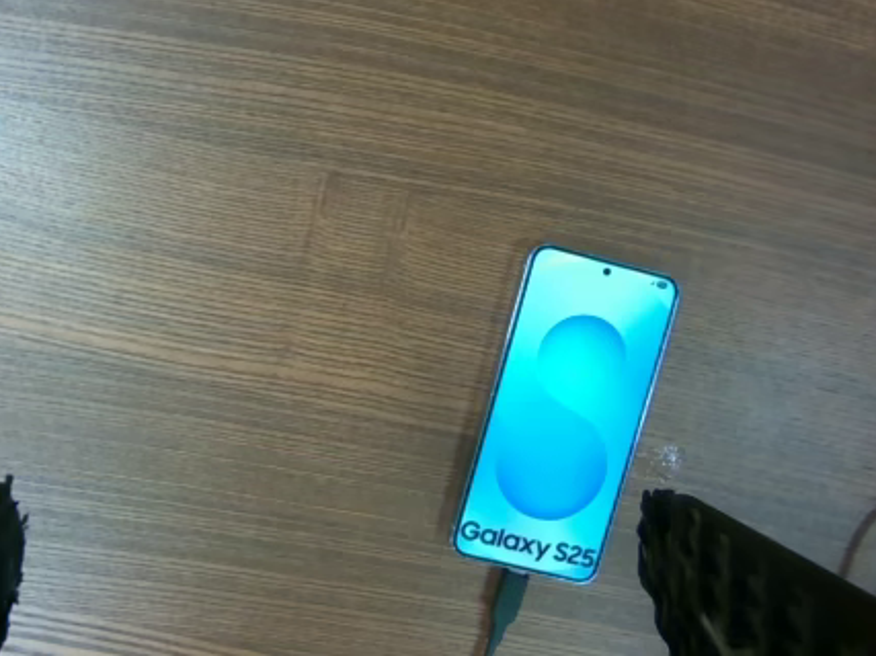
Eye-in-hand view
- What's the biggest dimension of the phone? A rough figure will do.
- 15 cm
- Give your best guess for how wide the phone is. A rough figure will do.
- 7 cm
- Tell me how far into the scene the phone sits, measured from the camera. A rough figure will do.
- 30 cm
